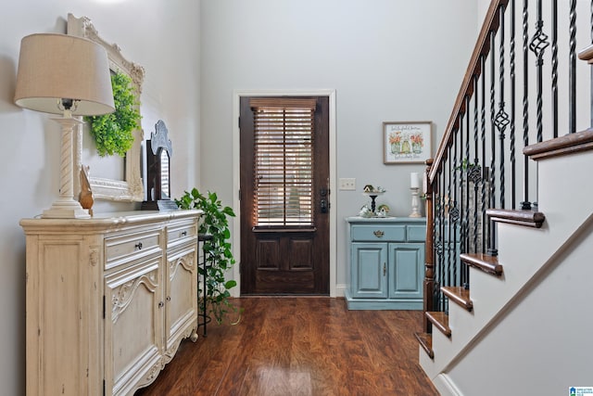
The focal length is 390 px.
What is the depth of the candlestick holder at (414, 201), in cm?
383.2
